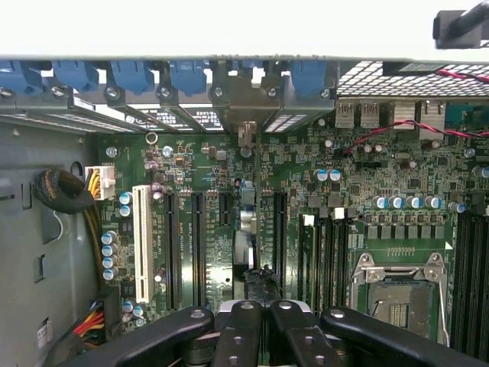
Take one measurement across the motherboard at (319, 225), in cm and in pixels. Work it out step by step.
Physical span ~ 27.6 cm
Endpoints: (102, 217), (460, 231)
Span in the image = sqrt((460 - 102)**2 + (231 - 217)**2) = 358 px
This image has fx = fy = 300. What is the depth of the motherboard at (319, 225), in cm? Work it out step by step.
Distance from the camera = focal length * physical span / span in the image = 300 * 27.6 / 358 = 23.1 cm
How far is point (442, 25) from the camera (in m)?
0.07
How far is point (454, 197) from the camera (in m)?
0.23
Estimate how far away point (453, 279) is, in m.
0.24
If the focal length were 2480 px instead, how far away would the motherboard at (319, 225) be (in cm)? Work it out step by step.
Distance from the camera = focal length * physical span / span in the image = 2480 * 27.6 / 358 = 191.2 cm
